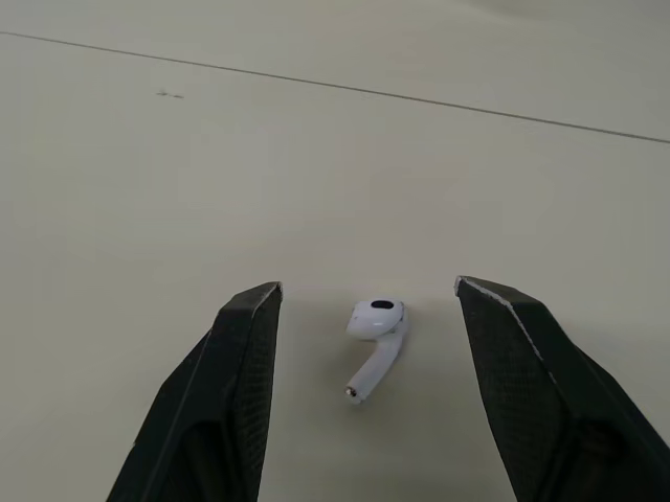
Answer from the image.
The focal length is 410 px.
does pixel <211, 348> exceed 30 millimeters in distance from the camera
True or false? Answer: true
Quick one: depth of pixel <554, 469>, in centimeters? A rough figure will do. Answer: 6 centimeters
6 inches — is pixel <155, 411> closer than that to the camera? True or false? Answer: true
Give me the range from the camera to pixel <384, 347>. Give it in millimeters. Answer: 104 millimeters
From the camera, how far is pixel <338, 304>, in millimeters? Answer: 113 millimeters
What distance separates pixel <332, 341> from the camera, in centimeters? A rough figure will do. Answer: 11 centimeters
